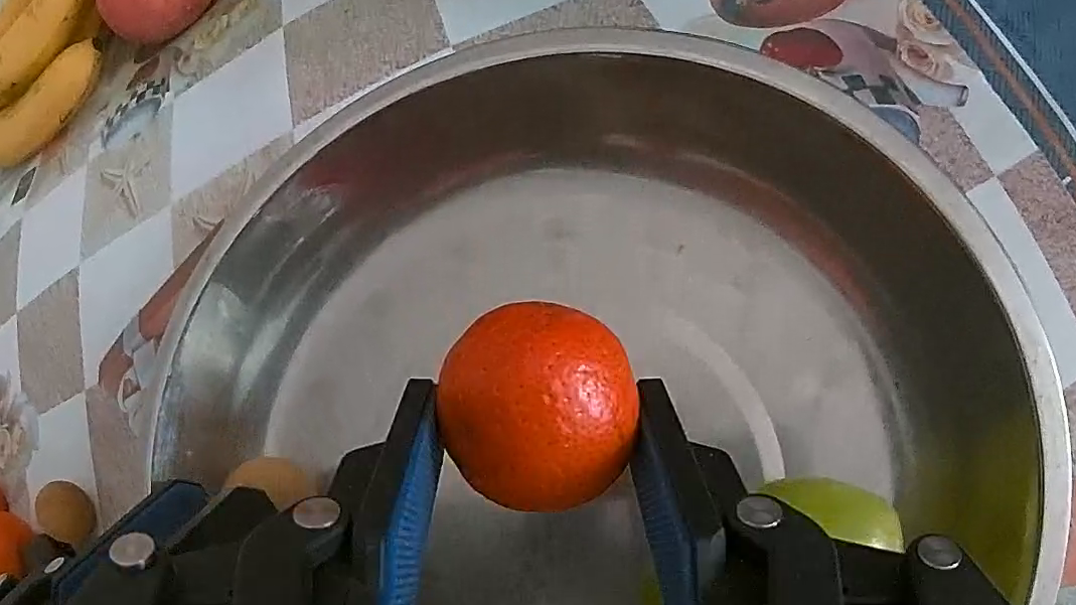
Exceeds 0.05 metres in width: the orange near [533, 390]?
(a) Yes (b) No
(b)
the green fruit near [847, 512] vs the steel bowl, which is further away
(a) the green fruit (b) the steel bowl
(b)
